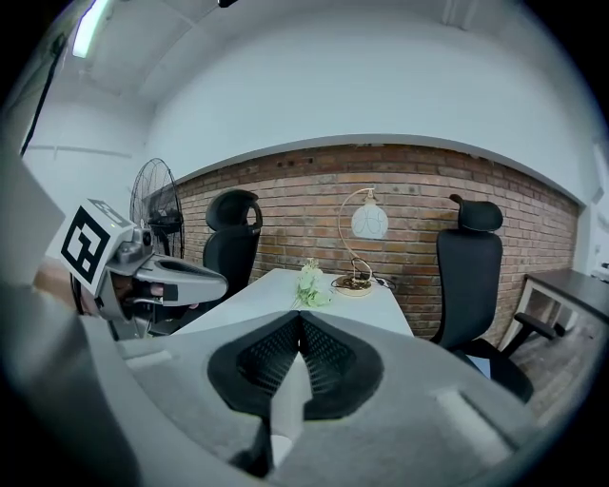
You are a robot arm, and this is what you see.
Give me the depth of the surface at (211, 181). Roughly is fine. I'd say 40 inches.
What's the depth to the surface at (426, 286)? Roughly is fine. Close to 25 inches.
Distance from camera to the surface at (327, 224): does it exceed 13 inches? Yes
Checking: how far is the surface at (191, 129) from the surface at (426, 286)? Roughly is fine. Approximately 80 inches.
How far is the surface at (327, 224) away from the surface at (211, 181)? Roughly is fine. Looks like 39 inches.
